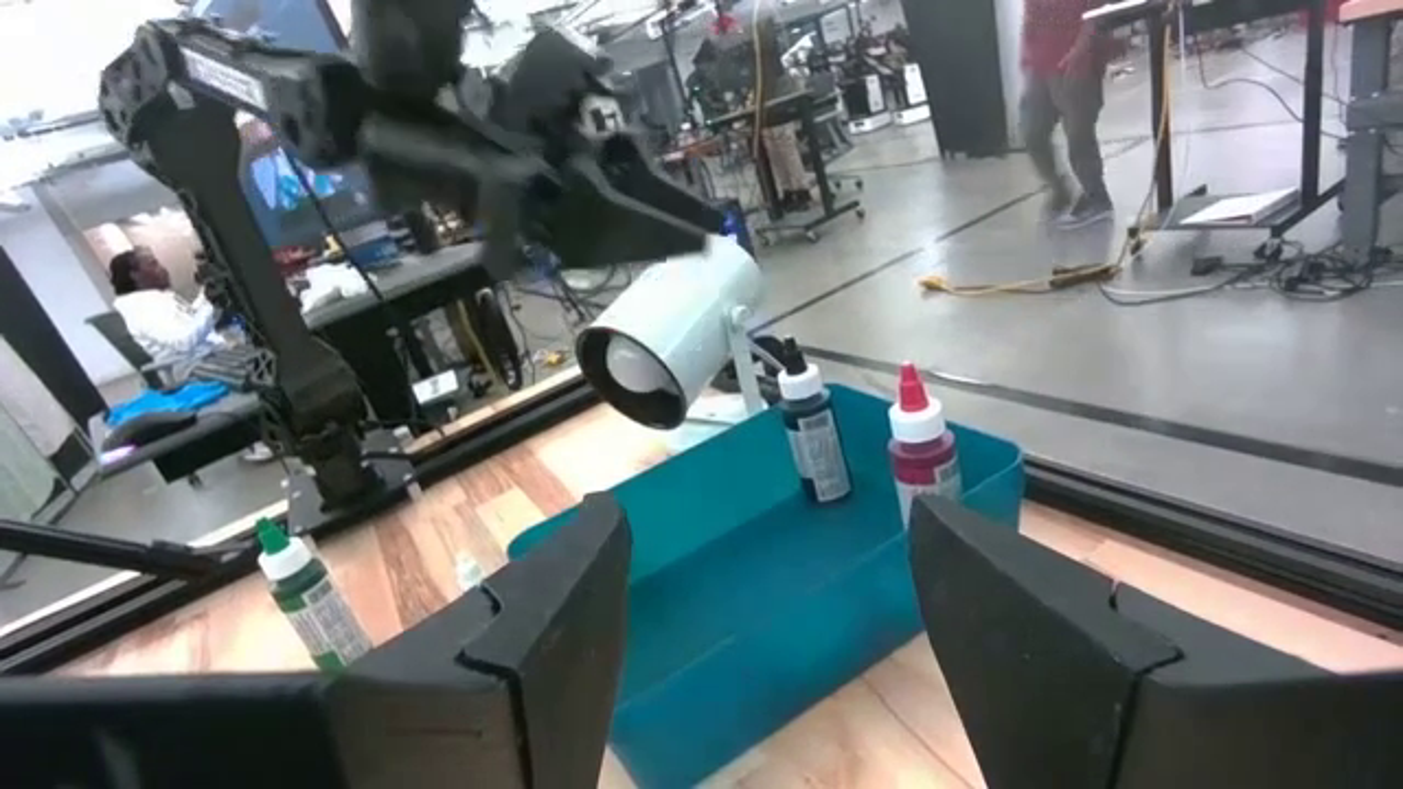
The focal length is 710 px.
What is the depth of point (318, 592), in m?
0.464
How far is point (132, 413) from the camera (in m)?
1.110
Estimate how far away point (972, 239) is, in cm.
414.0
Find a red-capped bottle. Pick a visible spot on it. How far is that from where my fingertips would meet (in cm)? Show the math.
Where the fingertips would meet: pixel (773, 519), depth: about 10.9 cm
Red-capped bottle: pixel (924, 439), depth: about 37.4 cm
Forward = object depth - fingertip depth = 37.4 - 10.9 = 26.5 cm
Right of the fingertips: about 10.5 cm
Down from the fingertips: about 0.3 cm
Total distance = sqrt(forward^2 + right^2 + down^2) = sqrt(26.5^2 + 10.5^2 + 0.3^2) = 28.5 cm
